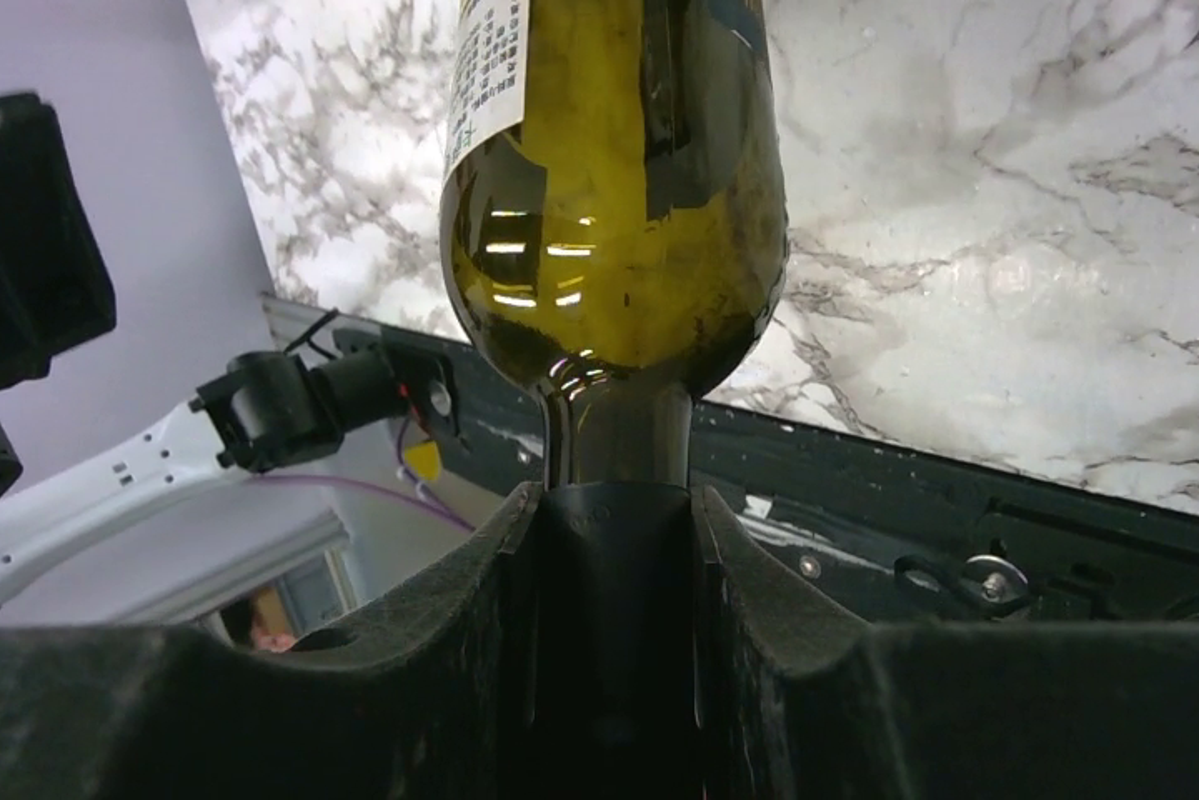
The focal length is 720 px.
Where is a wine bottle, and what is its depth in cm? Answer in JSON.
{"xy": [611, 224], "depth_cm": 12.3}
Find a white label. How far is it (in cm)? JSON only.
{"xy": [490, 67], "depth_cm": 13.6}
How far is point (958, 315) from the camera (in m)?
0.277
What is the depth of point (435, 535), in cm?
71.7
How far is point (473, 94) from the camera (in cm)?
13.7
